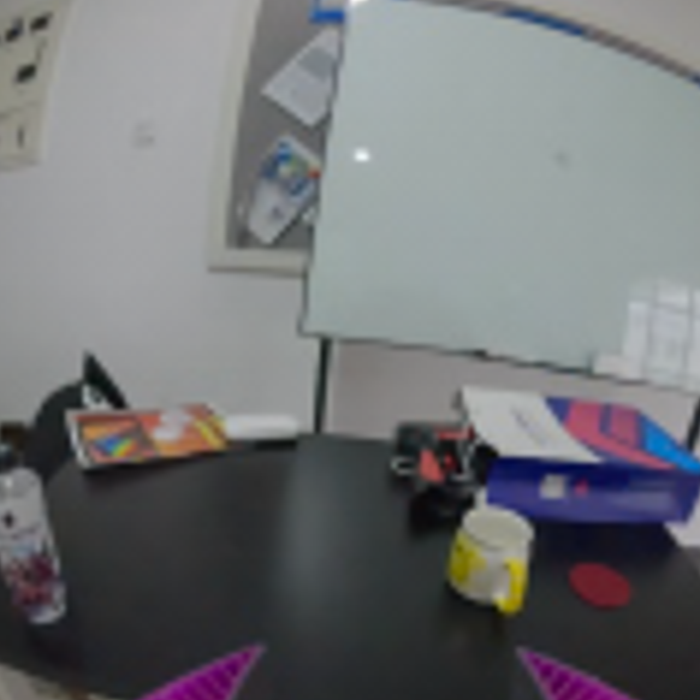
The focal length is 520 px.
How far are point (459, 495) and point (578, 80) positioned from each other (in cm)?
105.8

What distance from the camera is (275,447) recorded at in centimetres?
87.0

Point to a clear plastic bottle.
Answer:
(20, 536)

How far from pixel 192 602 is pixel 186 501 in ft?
0.679

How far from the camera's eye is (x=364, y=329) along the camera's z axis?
1191 millimetres

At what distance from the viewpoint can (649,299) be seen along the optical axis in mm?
1146

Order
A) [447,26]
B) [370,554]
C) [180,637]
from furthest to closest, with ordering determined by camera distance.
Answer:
[447,26]
[370,554]
[180,637]

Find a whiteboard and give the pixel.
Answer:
(530, 186)

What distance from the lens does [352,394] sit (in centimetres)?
169.7

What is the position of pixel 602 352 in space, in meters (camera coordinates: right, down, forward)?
(0.608, -0.015, 1.163)

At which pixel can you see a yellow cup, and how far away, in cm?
[489, 560], 50.7 cm

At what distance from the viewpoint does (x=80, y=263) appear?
64.09 inches

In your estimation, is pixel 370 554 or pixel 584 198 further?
pixel 584 198

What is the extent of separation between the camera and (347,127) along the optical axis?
1.126 meters

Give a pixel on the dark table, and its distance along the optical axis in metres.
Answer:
(293, 584), 0.536 metres

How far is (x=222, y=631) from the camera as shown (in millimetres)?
451

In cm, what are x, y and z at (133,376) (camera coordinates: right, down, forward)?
(-76.3, 6.4, 172.4)

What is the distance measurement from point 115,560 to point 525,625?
48.6cm

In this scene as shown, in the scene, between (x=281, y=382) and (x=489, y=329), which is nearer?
(x=489, y=329)

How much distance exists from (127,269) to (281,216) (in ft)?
1.815

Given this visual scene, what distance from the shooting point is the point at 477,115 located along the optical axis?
3.637 feet
